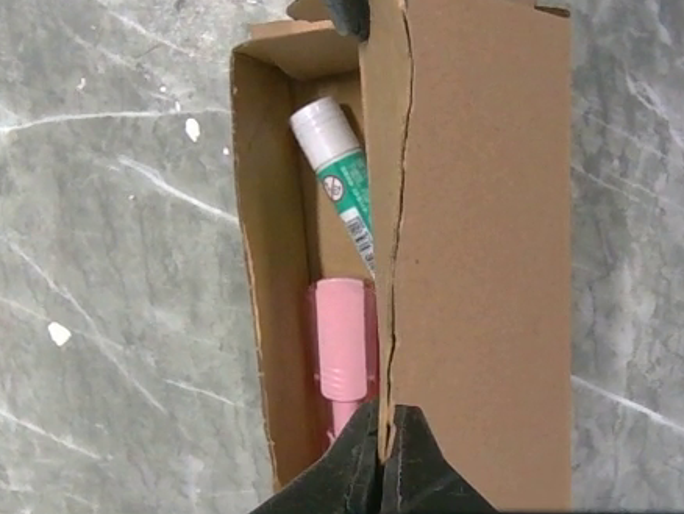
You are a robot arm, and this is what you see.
Pulling the box at (453, 83) to centre it in the picture: is the leading edge its left or right side? -> left
If this photo were mirrored side-to-side, on which side of centre would the box at (453, 83) be: left or right? -> left
